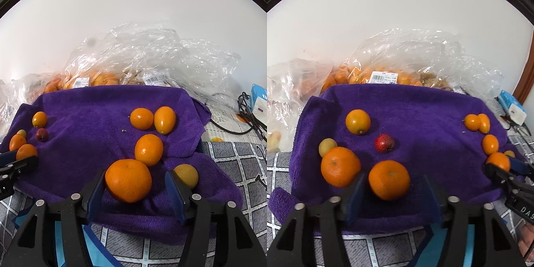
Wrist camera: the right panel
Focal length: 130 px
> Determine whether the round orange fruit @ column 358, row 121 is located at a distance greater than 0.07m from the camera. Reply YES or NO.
YES
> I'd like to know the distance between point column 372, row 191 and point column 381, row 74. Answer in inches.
8.9in
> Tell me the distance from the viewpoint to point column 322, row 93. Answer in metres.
0.176m
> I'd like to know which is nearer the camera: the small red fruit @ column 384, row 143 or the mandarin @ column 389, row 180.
the mandarin
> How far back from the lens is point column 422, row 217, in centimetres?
8.1cm
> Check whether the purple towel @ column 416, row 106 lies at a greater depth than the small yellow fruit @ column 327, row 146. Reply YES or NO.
YES
